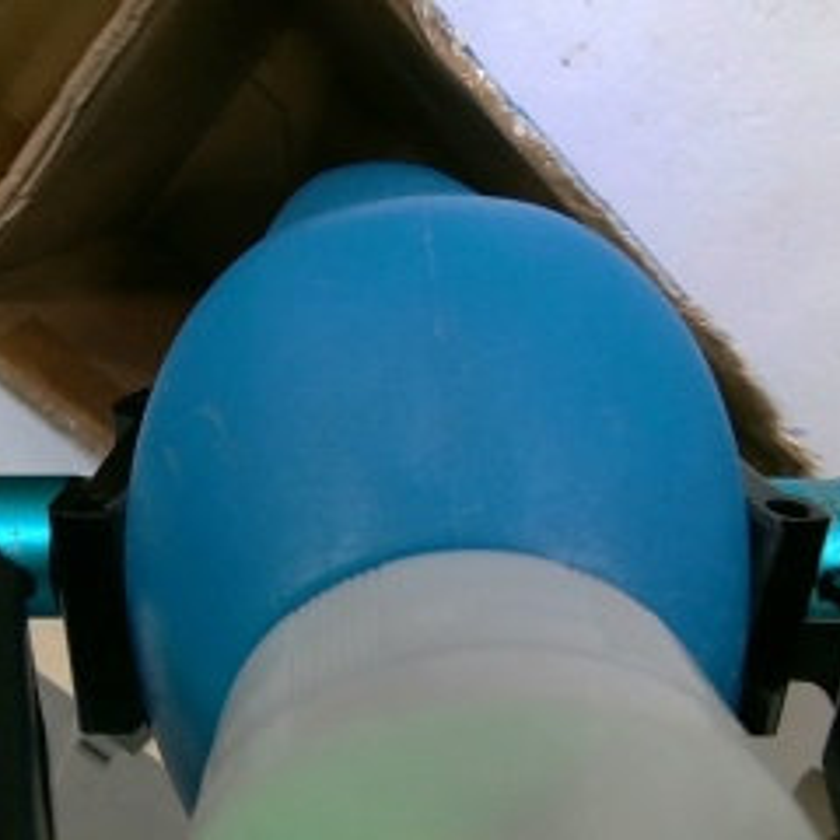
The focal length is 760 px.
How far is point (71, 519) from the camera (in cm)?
8.3
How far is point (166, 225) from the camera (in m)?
0.29
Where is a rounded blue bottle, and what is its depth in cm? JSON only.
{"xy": [435, 393], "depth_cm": 7.1}
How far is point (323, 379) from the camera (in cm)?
7.3
